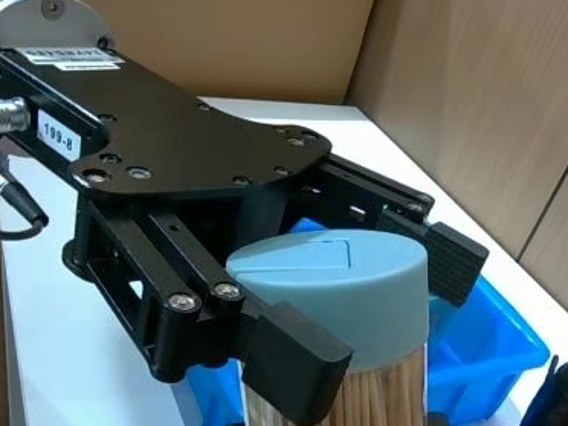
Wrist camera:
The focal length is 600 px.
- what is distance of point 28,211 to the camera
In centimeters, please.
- about 23.1 cm
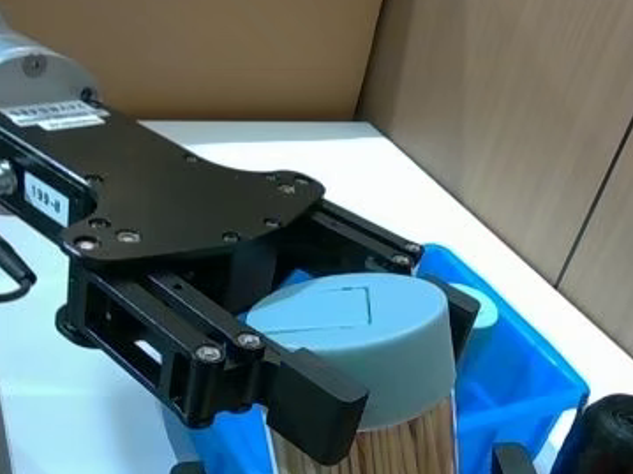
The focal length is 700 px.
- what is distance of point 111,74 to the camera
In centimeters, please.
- about 76.6 cm
